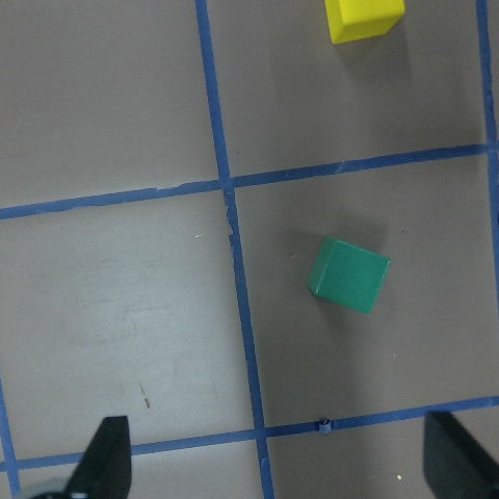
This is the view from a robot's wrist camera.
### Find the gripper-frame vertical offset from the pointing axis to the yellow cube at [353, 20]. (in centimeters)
21.4 up

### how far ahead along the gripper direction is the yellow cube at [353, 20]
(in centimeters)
23.8

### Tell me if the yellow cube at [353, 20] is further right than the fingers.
Yes

